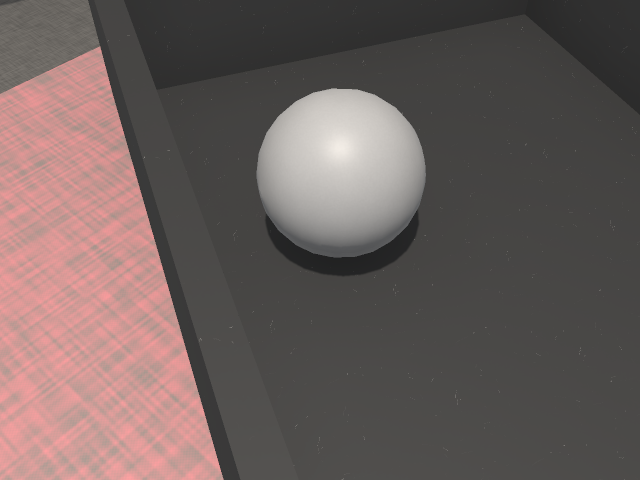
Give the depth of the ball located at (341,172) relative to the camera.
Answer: 0.242 m
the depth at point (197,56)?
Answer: 0.367 m
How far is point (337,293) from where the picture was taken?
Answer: 0.276 m
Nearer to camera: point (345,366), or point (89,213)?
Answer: point (345,366)
